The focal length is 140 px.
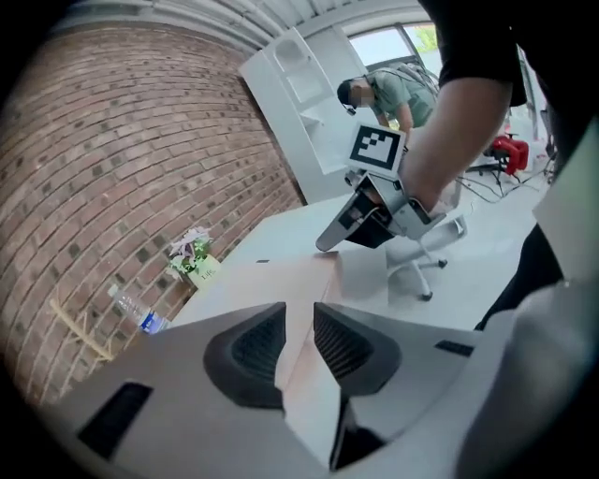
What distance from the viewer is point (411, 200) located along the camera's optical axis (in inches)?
5.45

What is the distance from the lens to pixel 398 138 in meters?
0.125

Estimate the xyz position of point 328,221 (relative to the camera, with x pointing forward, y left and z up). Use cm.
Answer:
(47.4, -9.8, 5.1)

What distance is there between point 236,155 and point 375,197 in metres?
0.867

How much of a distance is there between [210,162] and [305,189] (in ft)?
2.598

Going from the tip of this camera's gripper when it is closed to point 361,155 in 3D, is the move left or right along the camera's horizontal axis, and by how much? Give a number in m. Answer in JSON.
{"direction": "right", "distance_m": 0.066}

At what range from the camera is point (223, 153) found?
66.1 cm

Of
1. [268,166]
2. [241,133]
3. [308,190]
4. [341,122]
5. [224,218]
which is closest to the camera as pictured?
[224,218]

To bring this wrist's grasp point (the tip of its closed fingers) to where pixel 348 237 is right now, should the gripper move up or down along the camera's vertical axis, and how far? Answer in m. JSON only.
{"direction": "up", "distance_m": 0.052}

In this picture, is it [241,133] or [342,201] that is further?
[241,133]

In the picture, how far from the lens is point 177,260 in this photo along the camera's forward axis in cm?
36.4

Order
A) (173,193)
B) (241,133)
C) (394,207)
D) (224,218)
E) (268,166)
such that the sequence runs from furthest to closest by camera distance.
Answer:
(268,166) > (241,133) > (224,218) > (173,193) > (394,207)

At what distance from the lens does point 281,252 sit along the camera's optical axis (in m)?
0.443

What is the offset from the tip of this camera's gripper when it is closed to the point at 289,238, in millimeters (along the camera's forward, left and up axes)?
(382, 42, 47)

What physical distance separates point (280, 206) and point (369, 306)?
0.947 meters

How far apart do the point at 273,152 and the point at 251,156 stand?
0.305 meters

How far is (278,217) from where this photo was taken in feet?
2.402

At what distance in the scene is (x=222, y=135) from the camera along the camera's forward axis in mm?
657

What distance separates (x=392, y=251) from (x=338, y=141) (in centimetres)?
161.6

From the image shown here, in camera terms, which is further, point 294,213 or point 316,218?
point 294,213

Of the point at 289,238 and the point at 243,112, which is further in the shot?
the point at 243,112

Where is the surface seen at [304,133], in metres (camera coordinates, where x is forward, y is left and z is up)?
(0.915, -0.039, 0.767)

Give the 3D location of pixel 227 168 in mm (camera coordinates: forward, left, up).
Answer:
(683, 391, 369)

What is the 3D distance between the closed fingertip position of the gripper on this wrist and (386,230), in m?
0.157

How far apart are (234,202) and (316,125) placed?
4.758 feet

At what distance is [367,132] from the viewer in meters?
0.139

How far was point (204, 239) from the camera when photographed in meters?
0.461
